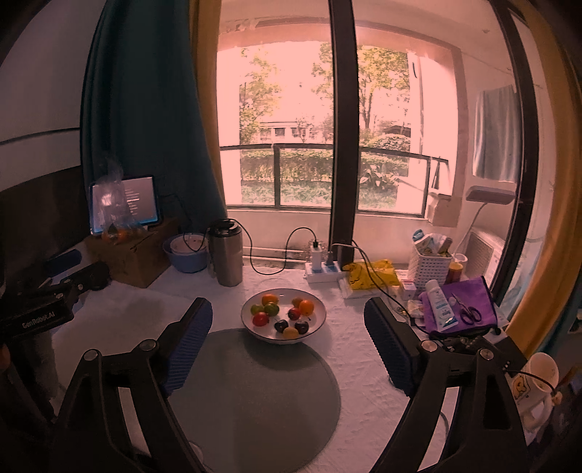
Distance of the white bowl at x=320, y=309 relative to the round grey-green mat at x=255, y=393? Just about 23.5 cm.
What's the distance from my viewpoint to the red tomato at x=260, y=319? About 43.4 cm from the camera.
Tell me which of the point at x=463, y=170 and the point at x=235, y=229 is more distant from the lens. The point at x=463, y=170 is further away.
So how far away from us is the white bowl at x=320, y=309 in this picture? It's about 47.0 cm away.
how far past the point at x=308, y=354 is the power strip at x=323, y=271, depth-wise Something like 24.1 cm.
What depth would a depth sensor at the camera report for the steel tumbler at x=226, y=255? Somewhere near 55.1 cm.
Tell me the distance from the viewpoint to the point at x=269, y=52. Its depth is about 168.6 cm.
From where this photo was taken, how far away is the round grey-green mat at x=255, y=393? It's about 29.4 cm away.
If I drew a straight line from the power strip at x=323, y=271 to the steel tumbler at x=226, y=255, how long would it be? Somewhere around 26.8 cm.
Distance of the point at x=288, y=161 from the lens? That's 206.8 cm.
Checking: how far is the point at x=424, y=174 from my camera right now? The depth is 191.4 cm.
